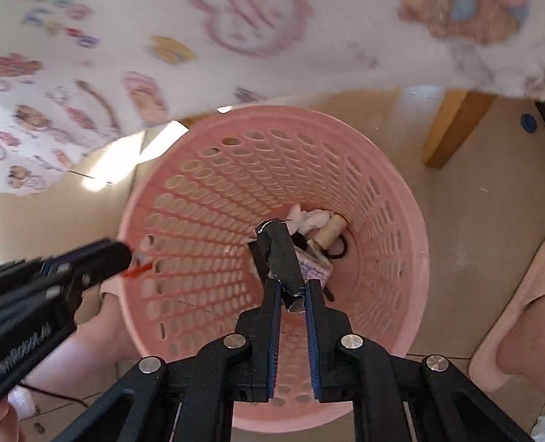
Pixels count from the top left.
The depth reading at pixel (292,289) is 12.7 cm.
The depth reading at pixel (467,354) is 29.0 cm.
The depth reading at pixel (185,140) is 20.8 cm.
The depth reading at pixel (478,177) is 31.1 cm.
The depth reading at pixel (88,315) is 41.0 cm.
